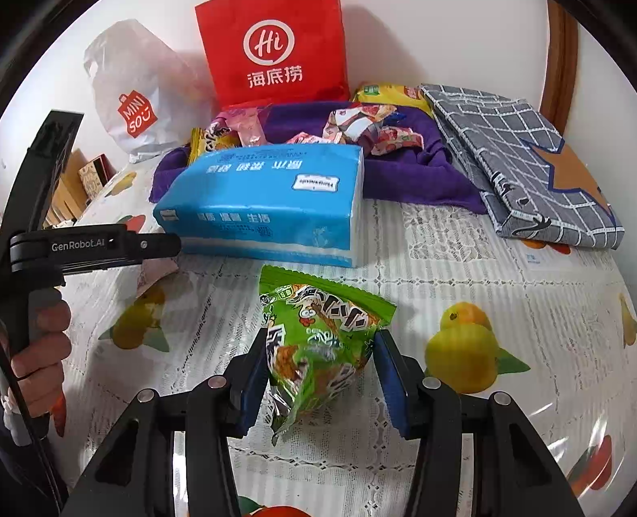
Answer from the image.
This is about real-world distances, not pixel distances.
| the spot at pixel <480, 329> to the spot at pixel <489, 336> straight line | 0.8 cm |
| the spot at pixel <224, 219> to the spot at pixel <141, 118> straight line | 40.5 cm |
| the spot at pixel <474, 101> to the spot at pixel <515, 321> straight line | 38.0 cm |
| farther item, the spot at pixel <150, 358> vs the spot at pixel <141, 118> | The spot at pixel <141, 118> |
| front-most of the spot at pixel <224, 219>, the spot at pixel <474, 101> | The spot at pixel <224, 219> |
